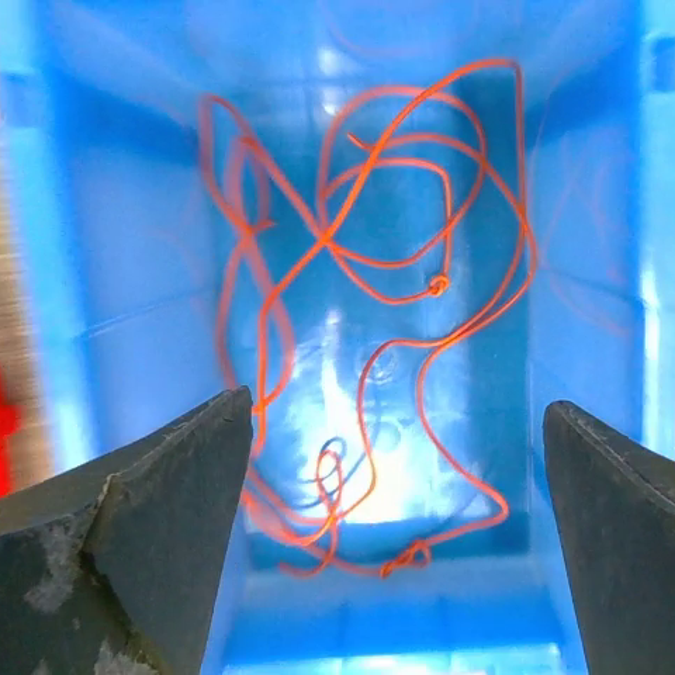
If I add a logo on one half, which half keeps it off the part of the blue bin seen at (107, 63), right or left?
Right.
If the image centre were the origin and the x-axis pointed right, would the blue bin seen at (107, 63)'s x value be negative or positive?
Negative.
